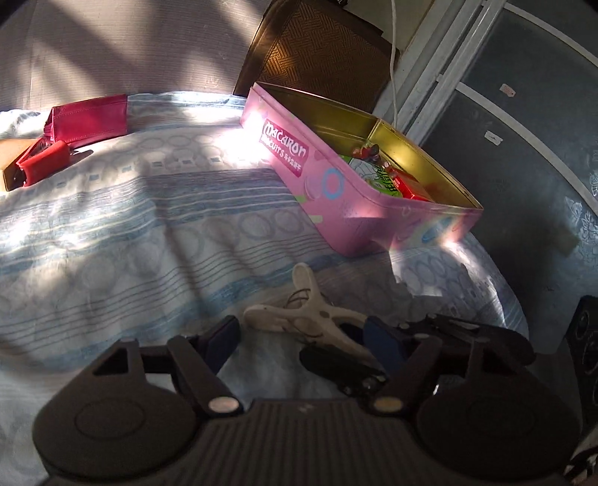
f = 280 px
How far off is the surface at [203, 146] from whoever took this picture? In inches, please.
11.7 inches.
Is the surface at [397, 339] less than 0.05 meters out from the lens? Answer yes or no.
No.
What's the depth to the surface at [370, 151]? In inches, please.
14.9 inches.
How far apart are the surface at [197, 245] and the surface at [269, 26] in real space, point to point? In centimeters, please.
38.4 centimeters.
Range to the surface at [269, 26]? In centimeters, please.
32.7 centimeters.
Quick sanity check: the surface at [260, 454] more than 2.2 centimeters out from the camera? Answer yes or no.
Yes.
